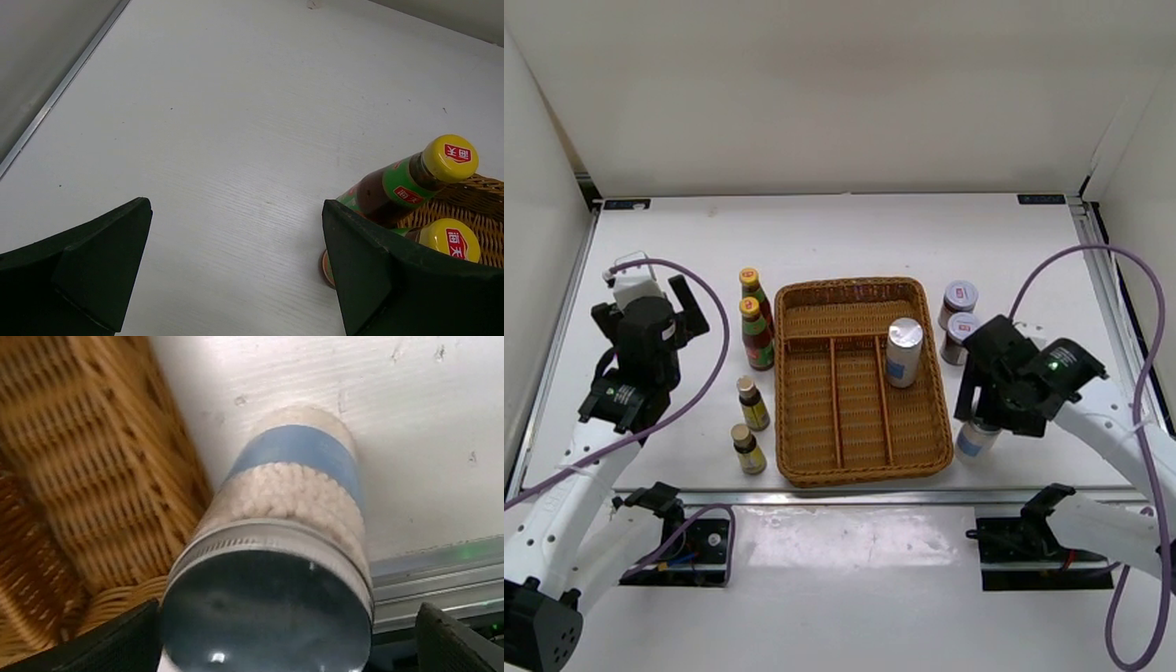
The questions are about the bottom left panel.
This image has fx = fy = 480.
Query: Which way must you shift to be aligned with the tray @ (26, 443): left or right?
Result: left
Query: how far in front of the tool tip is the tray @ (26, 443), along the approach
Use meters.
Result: 0.120
